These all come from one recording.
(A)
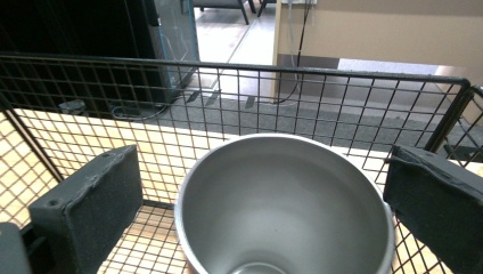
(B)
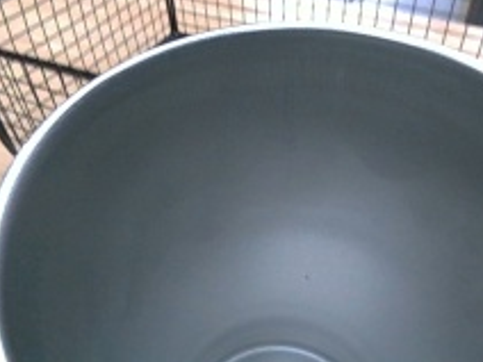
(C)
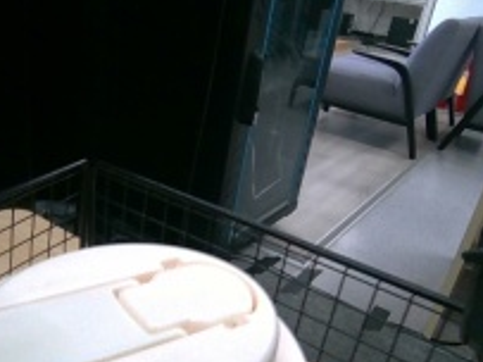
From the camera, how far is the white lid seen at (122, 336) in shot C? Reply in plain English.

From the lens, the white lid seen at (122, 336) in shot C is about 104 mm away.

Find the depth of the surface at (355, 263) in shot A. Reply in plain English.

Measured from the camera, the surface at (355, 263) in shot A is 109 mm away.

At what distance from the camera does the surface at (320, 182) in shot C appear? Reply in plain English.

The surface at (320, 182) in shot C appears at a camera distance of 2525 mm.

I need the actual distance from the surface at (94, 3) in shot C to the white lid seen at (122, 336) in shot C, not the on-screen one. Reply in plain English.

The distance of the surface at (94, 3) in shot C from the white lid seen at (122, 336) in shot C is about 1319 mm.

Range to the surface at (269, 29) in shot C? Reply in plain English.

The surface at (269, 29) in shot C lies at roughly 1427 mm from the camera.

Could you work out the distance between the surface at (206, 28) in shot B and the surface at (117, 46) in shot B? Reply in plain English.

The surface at (206, 28) in shot B and the surface at (117, 46) in shot B are 87 mm apart.

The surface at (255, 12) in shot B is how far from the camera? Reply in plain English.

The surface at (255, 12) in shot B sits 510 mm from the camera.

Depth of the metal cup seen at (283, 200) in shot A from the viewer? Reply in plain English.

Measured from the camera, the metal cup seen at (283, 200) in shot A is 153 mm away.

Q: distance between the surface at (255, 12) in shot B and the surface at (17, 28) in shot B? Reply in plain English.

The surface at (17, 28) in shot B lies at a distance from the surface at (255, 12) in shot B of about 253 mm.

